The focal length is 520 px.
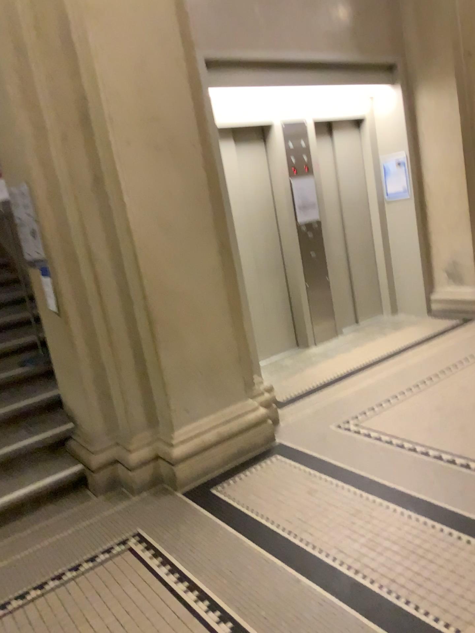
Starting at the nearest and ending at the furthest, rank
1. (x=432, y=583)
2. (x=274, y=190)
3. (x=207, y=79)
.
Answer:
(x=432, y=583), (x=207, y=79), (x=274, y=190)

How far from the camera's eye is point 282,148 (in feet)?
16.2

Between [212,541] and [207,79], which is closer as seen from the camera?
[212,541]

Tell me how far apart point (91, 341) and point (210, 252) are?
87cm

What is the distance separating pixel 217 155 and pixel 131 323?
1.27 metres

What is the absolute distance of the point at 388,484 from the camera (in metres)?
2.58

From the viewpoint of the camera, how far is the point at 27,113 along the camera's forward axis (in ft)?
9.27

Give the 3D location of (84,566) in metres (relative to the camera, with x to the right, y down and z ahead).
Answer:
(-0.70, 1.17, 2.38)

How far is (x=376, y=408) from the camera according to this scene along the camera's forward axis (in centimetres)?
348

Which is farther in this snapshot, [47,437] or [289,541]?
[47,437]

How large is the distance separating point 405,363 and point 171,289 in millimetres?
2216

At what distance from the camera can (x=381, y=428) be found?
10.5 ft

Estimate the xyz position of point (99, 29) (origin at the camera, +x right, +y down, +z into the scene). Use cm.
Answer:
(-70, -144, 267)

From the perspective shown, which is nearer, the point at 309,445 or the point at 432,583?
the point at 432,583

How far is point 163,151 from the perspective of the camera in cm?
287

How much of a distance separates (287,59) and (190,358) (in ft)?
9.64

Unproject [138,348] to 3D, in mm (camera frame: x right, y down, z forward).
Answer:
(-560, 224, 2984)

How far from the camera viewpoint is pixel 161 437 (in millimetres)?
2979

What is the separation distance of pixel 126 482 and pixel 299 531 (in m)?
1.13

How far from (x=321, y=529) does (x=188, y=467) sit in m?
0.94

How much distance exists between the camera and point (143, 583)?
2.19 metres

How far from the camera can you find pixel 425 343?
4.61 meters

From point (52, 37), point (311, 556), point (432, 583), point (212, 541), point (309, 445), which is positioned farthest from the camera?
point (309, 445)
